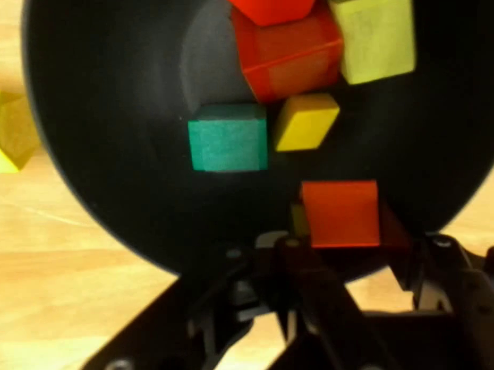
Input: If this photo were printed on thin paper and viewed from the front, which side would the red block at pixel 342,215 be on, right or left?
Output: right
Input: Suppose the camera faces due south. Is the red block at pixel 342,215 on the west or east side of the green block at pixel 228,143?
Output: west
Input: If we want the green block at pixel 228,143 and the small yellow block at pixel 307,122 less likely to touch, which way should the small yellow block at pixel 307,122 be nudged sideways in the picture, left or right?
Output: right
